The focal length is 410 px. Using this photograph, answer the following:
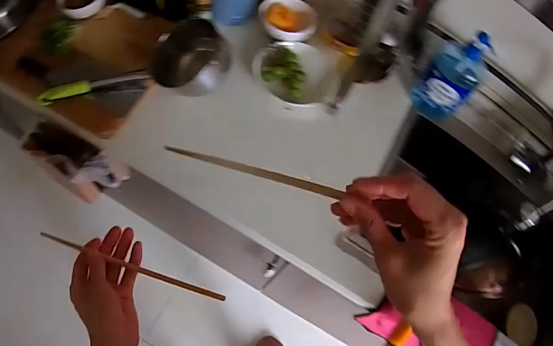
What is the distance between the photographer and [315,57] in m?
0.911

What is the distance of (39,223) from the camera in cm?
184.1

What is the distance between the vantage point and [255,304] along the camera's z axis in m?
1.419

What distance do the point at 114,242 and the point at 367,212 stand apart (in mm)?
311

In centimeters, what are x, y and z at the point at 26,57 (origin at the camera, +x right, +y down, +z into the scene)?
(-55.6, -29.5, 80.5)

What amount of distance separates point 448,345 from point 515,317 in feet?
2.817

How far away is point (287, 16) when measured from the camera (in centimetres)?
92.5

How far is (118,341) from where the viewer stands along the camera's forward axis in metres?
0.387

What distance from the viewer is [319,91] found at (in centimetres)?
87.3

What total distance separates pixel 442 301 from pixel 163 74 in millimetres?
712

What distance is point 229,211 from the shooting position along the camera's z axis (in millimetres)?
776

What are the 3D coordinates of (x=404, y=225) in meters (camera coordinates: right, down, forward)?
(0.105, 0.039, 0.325)

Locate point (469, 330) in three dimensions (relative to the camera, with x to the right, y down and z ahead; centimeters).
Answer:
(41.2, 30.4, 75.0)

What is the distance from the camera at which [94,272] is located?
0.421m

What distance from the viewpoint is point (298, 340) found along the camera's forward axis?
141.3cm
